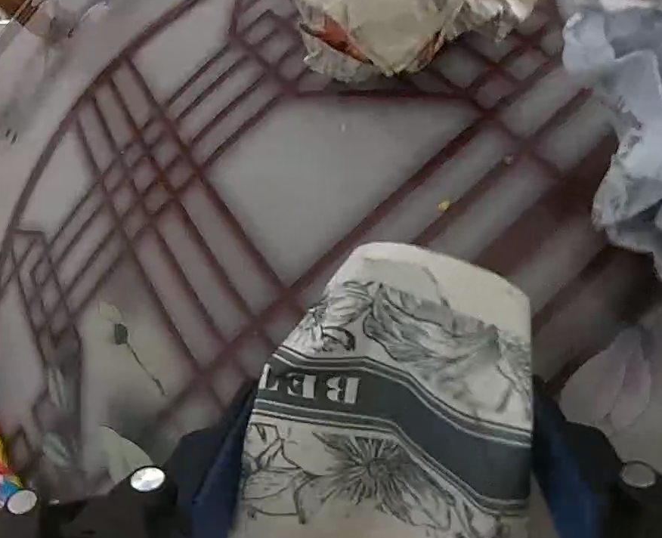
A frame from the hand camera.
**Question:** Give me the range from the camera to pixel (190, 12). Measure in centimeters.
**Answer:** 20.0

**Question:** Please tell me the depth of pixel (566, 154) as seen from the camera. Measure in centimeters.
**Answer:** 12.3

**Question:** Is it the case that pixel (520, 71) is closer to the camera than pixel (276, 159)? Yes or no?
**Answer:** yes

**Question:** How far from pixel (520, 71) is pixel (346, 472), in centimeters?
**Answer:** 13.0

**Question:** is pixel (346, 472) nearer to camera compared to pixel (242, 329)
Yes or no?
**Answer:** yes

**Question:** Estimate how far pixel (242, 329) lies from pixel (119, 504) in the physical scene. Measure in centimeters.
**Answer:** 8.2

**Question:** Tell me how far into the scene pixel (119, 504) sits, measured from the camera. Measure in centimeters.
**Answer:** 7.1

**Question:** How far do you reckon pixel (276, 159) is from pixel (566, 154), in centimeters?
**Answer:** 9.5

